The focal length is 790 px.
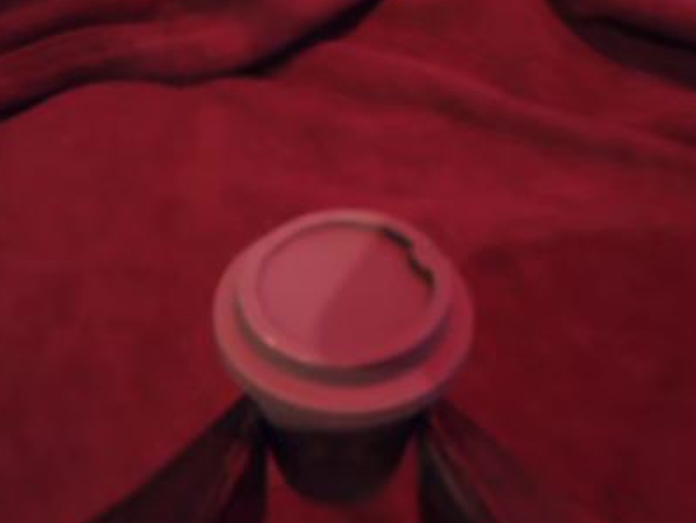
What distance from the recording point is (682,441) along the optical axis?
0.22m

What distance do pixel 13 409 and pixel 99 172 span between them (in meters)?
0.08

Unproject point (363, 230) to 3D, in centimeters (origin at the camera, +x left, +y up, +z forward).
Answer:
(-0.2, 0.5, 11.7)

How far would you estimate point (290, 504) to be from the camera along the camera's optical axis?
0.20 metres

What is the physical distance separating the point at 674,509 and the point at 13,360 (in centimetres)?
17.7

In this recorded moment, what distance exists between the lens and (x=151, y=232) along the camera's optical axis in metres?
0.24

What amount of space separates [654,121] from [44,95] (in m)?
0.21

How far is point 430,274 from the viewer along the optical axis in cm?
11.1

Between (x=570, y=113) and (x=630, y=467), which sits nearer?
(x=630, y=467)

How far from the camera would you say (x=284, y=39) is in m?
0.28

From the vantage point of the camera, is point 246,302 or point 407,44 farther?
point 407,44

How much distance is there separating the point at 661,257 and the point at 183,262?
5.78 inches

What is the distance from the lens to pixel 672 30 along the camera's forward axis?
28.7 centimetres

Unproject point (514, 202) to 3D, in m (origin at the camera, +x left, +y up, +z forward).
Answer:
(-0.053, 0.019, 0.257)

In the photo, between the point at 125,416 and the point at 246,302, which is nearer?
the point at 246,302

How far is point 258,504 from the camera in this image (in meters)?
0.12

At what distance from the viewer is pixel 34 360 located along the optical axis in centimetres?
21.4
